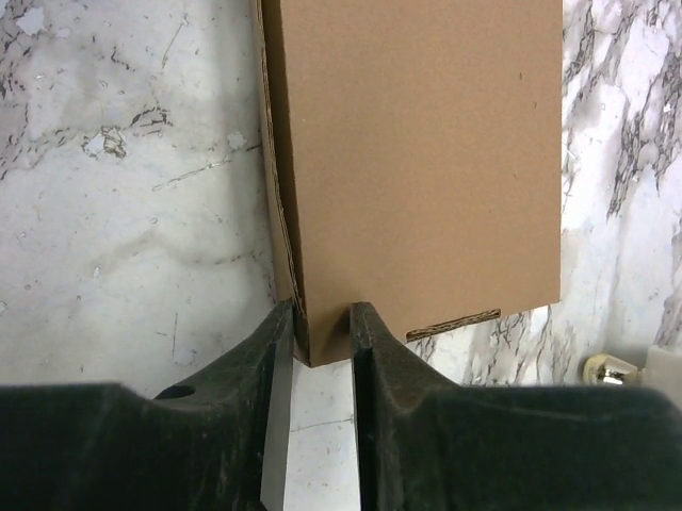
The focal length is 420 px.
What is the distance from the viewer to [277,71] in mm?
135

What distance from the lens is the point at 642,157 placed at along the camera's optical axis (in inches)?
10.68

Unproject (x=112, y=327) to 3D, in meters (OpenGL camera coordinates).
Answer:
(-0.080, -0.024, -0.144)

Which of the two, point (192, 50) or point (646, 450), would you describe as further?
point (192, 50)

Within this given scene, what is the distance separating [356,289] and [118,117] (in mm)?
98

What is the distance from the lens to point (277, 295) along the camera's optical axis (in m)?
0.168

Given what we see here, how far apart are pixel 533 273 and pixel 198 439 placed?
6.67 inches

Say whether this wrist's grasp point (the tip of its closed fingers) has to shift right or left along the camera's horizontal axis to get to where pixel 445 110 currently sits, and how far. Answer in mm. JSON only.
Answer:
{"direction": "right", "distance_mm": 45}

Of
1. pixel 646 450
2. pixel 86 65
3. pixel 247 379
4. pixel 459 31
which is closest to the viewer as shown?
pixel 646 450

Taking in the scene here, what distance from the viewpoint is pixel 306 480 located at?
0.606 ft

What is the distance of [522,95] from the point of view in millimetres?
171

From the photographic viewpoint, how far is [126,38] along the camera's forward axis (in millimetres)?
136

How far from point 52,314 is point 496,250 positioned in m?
0.163

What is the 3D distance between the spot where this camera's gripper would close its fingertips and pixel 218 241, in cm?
4.7

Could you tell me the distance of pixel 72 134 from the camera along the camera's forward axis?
0.435 feet

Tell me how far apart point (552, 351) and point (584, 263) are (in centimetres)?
5.8

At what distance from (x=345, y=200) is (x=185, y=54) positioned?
76 mm

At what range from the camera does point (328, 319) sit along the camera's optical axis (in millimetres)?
143

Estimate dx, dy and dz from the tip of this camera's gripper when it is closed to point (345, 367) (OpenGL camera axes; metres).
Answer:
(0.008, -0.031, -0.038)

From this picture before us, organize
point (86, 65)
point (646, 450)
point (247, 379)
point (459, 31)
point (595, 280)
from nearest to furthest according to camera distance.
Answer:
point (646, 450) < point (247, 379) < point (86, 65) < point (459, 31) < point (595, 280)

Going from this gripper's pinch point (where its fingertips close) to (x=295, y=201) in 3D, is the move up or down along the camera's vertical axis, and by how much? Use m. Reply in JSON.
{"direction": "up", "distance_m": 0.036}

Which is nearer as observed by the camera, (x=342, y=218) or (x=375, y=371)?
(x=375, y=371)

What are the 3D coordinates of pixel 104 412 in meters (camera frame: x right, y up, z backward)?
(-0.019, -0.012, -0.033)

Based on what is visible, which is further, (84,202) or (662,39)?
(662,39)

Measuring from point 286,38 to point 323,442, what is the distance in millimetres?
161

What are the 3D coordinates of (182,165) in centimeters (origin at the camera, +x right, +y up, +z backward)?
(-5.7, 3.3, -14.8)

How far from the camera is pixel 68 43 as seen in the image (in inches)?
5.10
